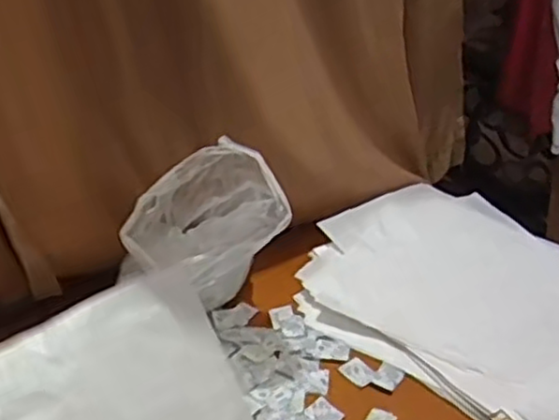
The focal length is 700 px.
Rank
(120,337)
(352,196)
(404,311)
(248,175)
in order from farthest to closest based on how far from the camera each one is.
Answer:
(352,196), (404,311), (248,175), (120,337)

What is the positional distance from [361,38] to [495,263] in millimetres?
341

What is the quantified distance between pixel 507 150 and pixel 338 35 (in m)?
1.163

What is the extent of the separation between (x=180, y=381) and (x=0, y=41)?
0.504 meters

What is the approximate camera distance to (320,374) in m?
0.797

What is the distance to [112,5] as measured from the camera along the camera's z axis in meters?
0.747

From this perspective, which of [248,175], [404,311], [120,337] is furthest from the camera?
[404,311]

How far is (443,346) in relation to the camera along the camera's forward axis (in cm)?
79.9

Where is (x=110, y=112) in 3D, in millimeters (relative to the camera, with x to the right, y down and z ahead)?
(-189, -109, 821)

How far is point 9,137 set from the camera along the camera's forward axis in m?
0.800

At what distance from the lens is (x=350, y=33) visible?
0.909 m

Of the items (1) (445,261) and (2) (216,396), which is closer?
(2) (216,396)

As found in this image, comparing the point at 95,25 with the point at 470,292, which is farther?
the point at 470,292

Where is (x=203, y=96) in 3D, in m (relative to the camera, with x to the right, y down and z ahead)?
(-0.084, -0.128, 0.806)

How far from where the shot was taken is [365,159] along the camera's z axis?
948 mm

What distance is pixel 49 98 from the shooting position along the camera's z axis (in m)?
0.796

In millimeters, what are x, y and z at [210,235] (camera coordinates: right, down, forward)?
(-76, 29, 793)

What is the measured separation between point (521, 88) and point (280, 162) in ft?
2.646

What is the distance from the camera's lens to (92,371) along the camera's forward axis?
0.348m

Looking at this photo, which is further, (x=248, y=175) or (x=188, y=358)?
(x=248, y=175)

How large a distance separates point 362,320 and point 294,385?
11.6 centimetres

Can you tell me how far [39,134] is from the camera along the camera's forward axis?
81.1cm

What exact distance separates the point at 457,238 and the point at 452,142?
0.359 m
